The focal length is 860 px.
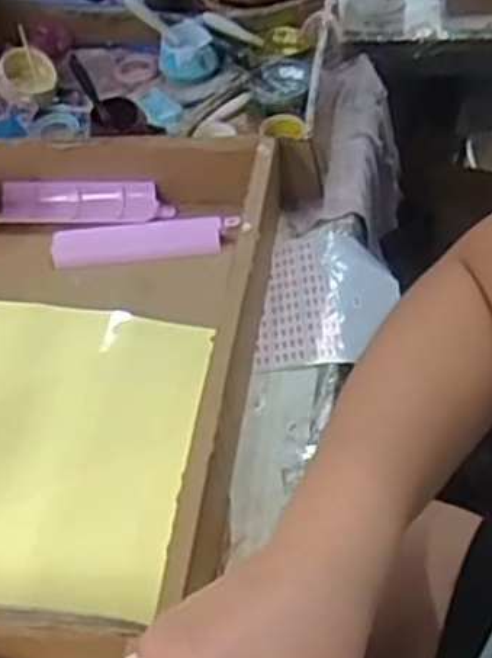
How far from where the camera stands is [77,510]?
0.453m

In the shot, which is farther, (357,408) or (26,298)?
(26,298)

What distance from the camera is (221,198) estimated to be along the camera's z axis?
61.9 centimetres

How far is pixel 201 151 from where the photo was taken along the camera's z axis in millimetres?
595

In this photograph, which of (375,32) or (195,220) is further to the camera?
(375,32)

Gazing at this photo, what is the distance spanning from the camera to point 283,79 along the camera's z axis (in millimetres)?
686

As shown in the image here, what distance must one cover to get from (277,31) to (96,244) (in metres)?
0.256

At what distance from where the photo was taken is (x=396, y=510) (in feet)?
1.038

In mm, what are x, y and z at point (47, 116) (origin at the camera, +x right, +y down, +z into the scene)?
(-153, -163, 693)

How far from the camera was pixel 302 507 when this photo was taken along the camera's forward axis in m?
0.326

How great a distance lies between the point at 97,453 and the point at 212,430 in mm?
84

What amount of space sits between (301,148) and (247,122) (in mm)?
105

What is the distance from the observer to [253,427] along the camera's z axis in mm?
490

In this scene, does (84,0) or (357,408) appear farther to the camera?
(84,0)

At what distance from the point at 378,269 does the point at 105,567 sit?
0.261 m

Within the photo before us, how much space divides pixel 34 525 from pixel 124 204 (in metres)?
0.254

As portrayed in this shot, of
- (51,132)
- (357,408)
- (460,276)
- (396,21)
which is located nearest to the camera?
(357,408)

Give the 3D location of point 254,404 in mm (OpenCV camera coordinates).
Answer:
(5, 44, 500)

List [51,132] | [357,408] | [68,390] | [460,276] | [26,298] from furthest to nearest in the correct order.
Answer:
[51,132], [26,298], [68,390], [460,276], [357,408]

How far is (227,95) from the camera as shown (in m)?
0.693

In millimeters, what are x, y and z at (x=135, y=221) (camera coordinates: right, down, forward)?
(-76, -73, 608)

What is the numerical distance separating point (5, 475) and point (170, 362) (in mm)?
115

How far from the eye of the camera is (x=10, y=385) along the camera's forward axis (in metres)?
0.503
